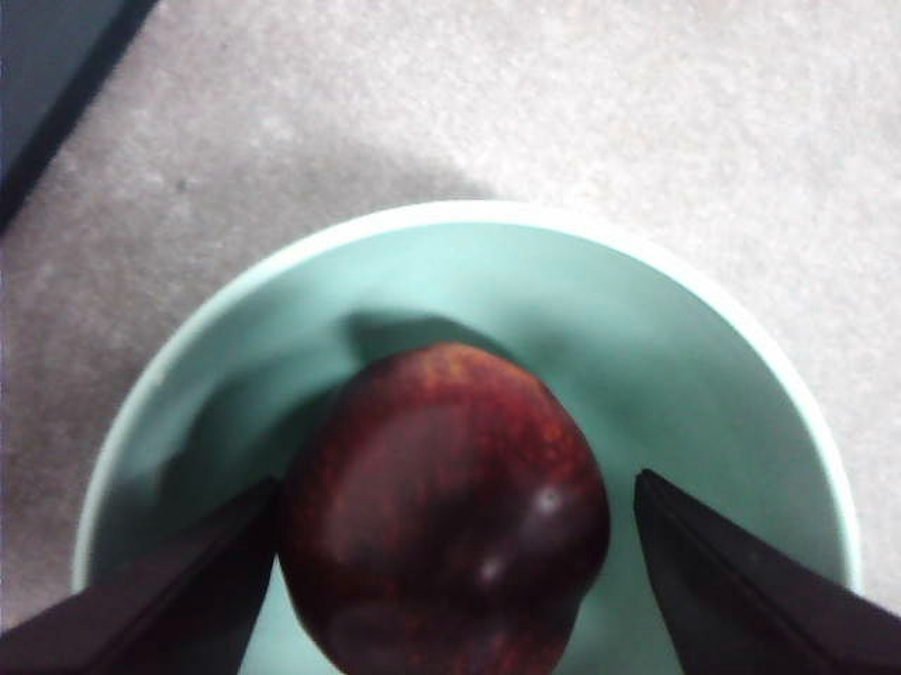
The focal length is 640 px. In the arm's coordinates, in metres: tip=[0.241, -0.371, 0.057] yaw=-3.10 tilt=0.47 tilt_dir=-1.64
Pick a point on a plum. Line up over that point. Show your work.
Plum: at (444, 512)
Going straight down, the gripper lands at: (466, 491)
Error right in the picture ≈ -0.005 m
Error up in the picture ≈ 0.000 m
Picture right, in the arm's axes = (cos(yaw), sin(yaw)) = (cos(-3.10), sin(-3.10)) = (-0.999, -0.042)
Picture up, in the arm's axes = (-sin(yaw), cos(yaw)) = (0.042, -0.999)
Move = error right · picture right + error up · picture up = -0.005 · (-0.999, -0.042) + 0.000 · (0.042, -0.999) = (0.005, 0.000) m
New position = tip + move = (0.241, -0.371) + (0.005, 0.000) = (0.246, -0.371) m
Length of the move = √(0.005² + 0.000²) = 0.005 m
Lined up before moving (within 0.02 m)? 0.005 < 0.02, so yes
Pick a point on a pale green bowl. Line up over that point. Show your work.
Pale green bowl: at (465, 214)
Going straight down, the gripper lands at: (466, 491)
Error right in the picture ≈ -0.001 m
Error up in the picture ≈ 0.046 m
Picture right, in the arm's axes = (cos(yaw), sin(yaw)) = (cos(-3.10), sin(-3.10)) = (-0.999, -0.042)
Picture up, in the arm's axes = (-sin(yaw), cos(yaw)) = (0.042, -0.999)
Move = error right · picture right + error up · picture up = -0.001 · (-0.999, -0.042) + 0.046 · (0.042, -0.999) = (0.003, -0.046) m
New position = tip + move = (0.241, -0.371) + (0.003, -0.046) = (0.244, -0.417) m
Length of the move = √(0.003² + (-0.046)²) = 0.046 m
Lined up before moving (within 0.02 m)? 0.046 ≥ 0.02, so no
